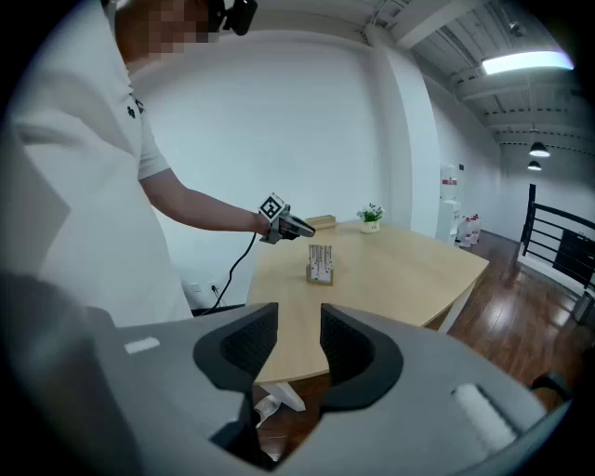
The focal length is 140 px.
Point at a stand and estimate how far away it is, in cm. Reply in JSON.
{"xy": [321, 265], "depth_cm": 47.9}
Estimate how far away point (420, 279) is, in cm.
39.8
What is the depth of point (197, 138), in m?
0.814
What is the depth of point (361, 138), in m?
1.017
